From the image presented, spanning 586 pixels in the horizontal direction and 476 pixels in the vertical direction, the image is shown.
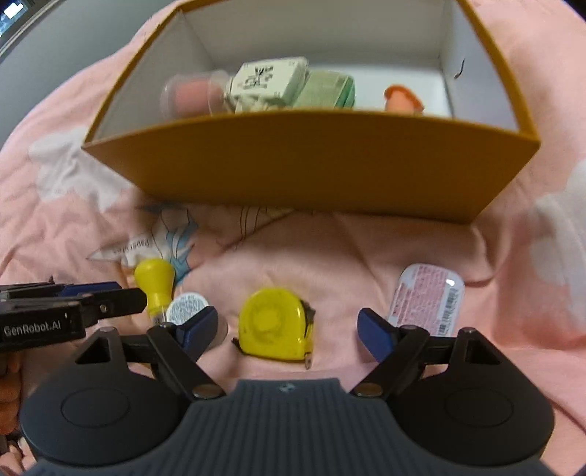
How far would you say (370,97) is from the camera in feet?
0.779

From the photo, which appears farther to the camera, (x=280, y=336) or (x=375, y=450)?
(x=280, y=336)

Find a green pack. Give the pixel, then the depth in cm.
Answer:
[326, 92], 21.7 cm

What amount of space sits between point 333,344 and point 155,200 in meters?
0.217

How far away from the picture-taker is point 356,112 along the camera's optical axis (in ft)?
0.343

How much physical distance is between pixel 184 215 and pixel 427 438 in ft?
0.849

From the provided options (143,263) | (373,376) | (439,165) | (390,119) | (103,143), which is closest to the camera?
(373,376)

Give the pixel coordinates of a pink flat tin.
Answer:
[427, 304]

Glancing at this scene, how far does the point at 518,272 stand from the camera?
0.441ft

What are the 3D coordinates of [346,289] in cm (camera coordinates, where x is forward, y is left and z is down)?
(19.8, -4.3, 3.1)

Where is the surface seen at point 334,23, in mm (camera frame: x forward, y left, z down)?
(226, -51, -246)

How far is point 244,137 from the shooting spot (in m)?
0.137

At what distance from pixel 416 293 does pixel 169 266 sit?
0.202 metres

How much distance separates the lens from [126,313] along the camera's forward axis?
158 mm

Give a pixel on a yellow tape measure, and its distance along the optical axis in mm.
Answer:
(275, 324), 183 mm

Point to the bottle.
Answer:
[156,284]

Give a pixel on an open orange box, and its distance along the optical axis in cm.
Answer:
(293, 165), 15.9 cm

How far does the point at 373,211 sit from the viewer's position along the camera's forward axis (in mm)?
201

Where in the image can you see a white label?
[189, 308]

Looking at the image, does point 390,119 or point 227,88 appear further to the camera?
point 227,88

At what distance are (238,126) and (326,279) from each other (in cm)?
12.5

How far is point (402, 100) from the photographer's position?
20.0 cm

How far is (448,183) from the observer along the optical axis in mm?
140
